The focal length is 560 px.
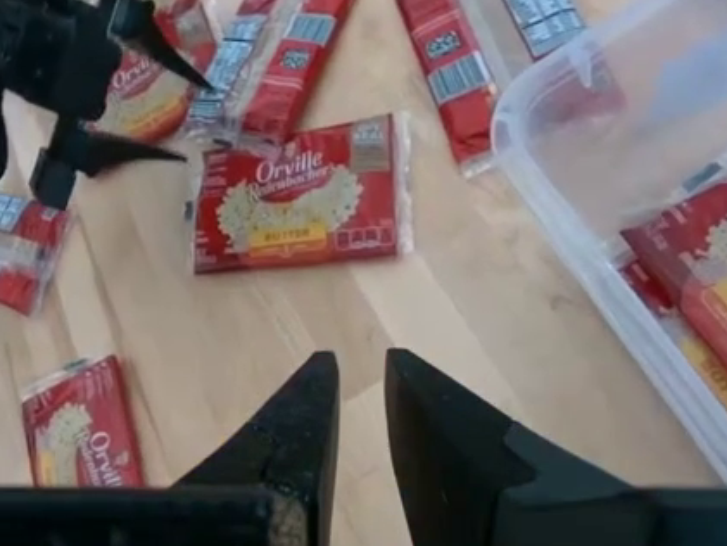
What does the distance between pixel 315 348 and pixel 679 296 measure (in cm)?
21.4

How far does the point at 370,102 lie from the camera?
42.8cm

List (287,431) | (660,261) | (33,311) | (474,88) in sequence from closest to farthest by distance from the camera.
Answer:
(287,431)
(660,261)
(474,88)
(33,311)

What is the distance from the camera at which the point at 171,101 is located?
0.47m

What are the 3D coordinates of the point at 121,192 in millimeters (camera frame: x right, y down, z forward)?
(-217, -72, 480)

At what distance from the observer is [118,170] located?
0.49 metres

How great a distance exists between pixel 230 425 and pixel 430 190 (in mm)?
215

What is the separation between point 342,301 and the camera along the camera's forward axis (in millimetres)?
387

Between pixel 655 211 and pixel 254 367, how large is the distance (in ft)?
0.89

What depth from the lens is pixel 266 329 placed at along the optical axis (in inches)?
15.68

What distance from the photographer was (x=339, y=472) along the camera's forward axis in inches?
13.91

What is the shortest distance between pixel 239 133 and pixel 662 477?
0.35m

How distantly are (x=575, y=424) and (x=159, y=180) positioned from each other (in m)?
0.37

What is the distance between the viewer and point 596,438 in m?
0.32

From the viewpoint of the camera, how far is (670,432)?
12.19 inches

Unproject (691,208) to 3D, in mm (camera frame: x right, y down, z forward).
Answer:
(174, -35, 319)

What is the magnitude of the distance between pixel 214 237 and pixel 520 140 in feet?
0.86

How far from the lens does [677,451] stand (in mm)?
306

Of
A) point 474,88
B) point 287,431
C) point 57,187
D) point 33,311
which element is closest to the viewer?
point 287,431

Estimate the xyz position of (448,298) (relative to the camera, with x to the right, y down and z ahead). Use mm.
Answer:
(53, 16, 367)

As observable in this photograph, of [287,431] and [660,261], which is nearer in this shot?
[287,431]

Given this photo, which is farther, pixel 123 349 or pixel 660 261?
pixel 123 349

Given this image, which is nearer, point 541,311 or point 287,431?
point 287,431
